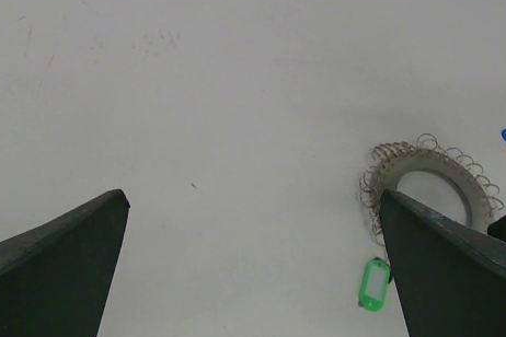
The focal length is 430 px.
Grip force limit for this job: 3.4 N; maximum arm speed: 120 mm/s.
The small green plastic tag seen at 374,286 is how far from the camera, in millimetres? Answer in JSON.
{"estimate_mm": 391}
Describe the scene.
Two dark gripper fingers reach in over a pale, slightly scuffed surface. On the right are a grey ring with wire coils around it and a small green plastic tag, both partly behind or close to the right finger. A bit of something blue shows at the right edge, and most of the surface is empty.
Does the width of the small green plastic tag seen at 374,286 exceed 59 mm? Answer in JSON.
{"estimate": false}
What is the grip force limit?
3.4 N
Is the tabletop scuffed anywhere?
Yes, it has dark marks.
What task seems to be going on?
The gripper seems to be moving in to pick up something on the right side of the table.
